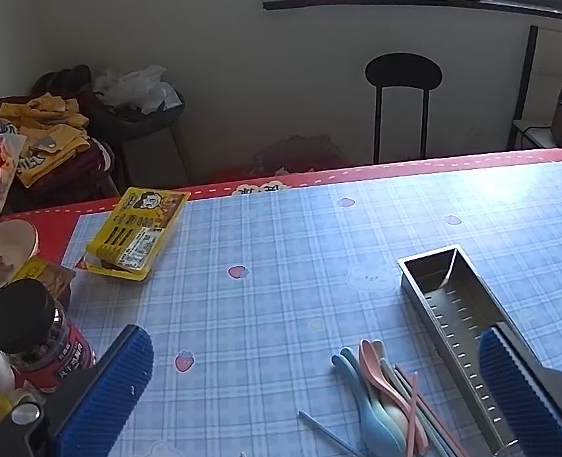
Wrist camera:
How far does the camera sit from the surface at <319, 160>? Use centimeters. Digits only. 144.7
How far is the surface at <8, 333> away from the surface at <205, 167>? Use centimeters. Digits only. 120.1
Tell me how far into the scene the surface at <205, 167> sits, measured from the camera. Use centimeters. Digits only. 150.4
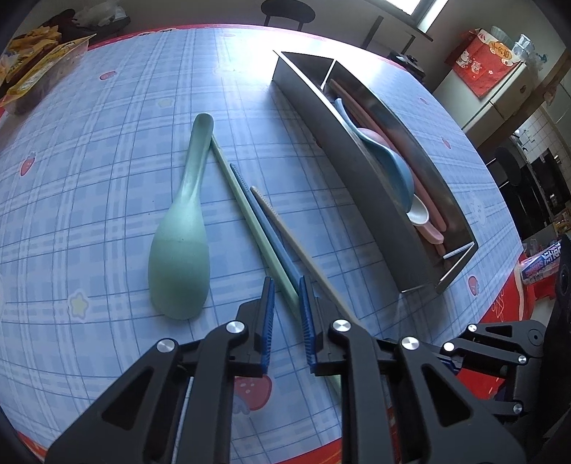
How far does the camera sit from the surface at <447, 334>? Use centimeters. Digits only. 15.2
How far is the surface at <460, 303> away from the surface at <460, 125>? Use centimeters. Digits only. 179.1
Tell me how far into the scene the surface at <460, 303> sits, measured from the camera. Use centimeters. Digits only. 17.1
